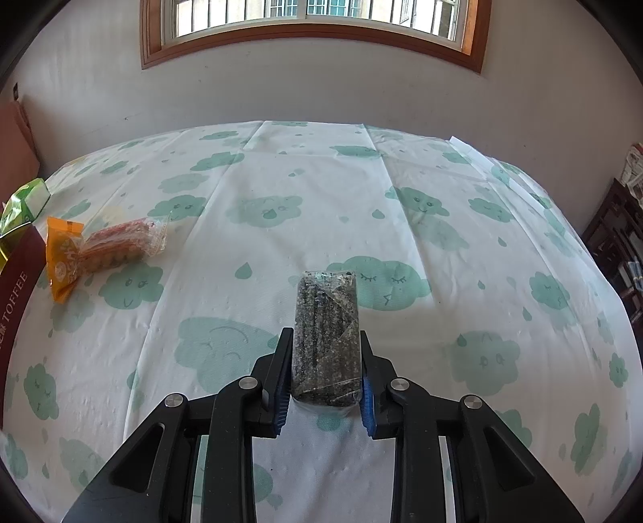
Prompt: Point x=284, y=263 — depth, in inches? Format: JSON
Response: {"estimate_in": 6.5}

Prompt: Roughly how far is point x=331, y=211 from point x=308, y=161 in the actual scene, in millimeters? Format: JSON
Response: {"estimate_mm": 104}

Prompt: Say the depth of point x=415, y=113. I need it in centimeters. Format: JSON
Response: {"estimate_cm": 84.6}

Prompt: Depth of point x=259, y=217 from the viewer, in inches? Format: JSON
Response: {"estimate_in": 7.7}

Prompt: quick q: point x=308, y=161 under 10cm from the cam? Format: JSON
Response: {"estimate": false}

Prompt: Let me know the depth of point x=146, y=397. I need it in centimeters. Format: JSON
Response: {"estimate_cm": 9.7}

